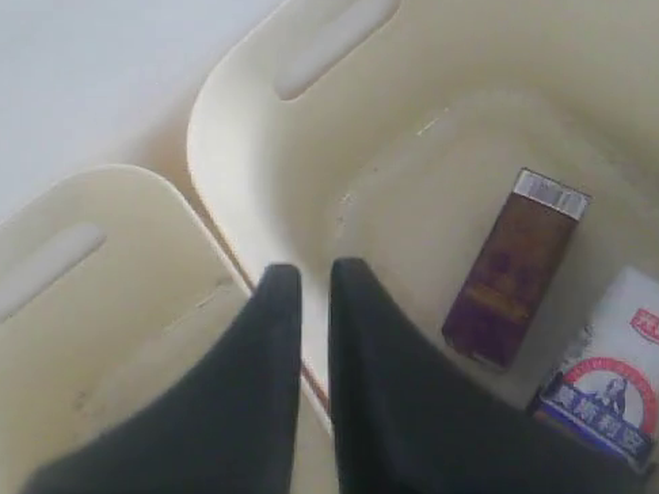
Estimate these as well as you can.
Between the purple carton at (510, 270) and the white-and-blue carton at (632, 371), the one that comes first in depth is the white-and-blue carton.
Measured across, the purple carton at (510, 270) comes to 3.2 centimetres.
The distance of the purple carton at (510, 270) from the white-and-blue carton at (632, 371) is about 6.6 centimetres.
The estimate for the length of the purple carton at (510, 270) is 9.0 centimetres.
